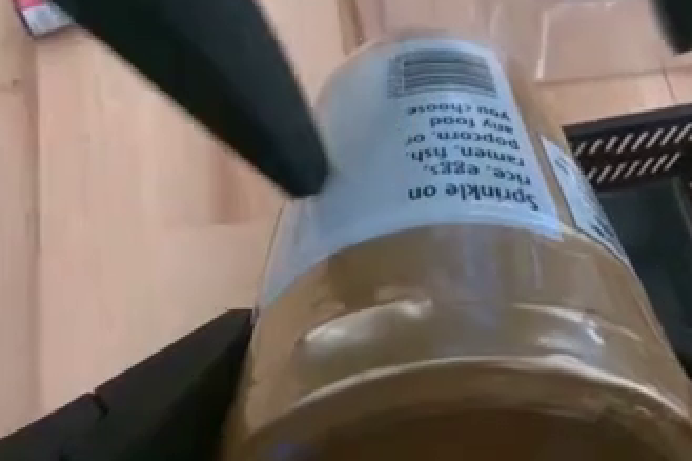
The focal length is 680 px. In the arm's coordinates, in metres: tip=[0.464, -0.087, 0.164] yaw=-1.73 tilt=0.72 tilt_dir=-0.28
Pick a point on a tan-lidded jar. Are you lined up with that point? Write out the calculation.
Tan-lidded jar: at (472, 451)
Going straight down, the gripper lands at: (456, 336)
Offset right in the picture ~ -0.007 m (measured parallel to the ground, though from here the point appears right of the landing spot)
Offset up in the picture ~ -0.019 m
Picture right, in the arm's axes = (cos(yaw), sin(yaw)) = (cos(-1.73), sin(-1.73)) = (-0.159, -0.987)
Picture up, in the arm's axes = (-sin(yaw), cos(yaw)) = (0.987, -0.159)
Move = offset right * picture right + offset up * picture up = -0.007 * (-0.159, -0.987) + (-0.019) * (0.987, -0.159) = (-0.018, 0.010) m
Target = tip + move = (0.464, -0.087) + (-0.018, 0.010) = (0.446, -0.077) m
Length of the move = sqrt((-0.018)**2 + 0.010**2) = 0.021 m
Lined up (within 0.02 m)? 0.021 >= 0.02, so no
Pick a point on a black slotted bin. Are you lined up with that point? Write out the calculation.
Black slotted bin: at (686, 167)
Going straight down, the gripper lands at: (456, 336)
Offset right in the picture ~ 0.139 m
Offset up in the picture ~ 0.108 m
Picture right, in the arm's axes = (cos(yaw), sin(yaw)) = (cos(-1.73), sin(-1.73)) = (-0.159, -0.987)
Picture up, in the arm's axes = (-sin(yaw), cos(yaw)) = (0.987, -0.159)
Move = offset right * picture right + offset up * picture up = 0.139 * (-0.159, -0.987) + 0.108 * (0.987, -0.159) = (0.084, -0.154) m
Target = tip + move = (0.464, -0.087) + (0.084, -0.154) = (0.548, -0.241) m
Length of the move = sqrt(0.084**2 + (-0.154)**2) = 0.175 m
Lined up (within 0.02 m)? 0.175 >= 0.02, so no
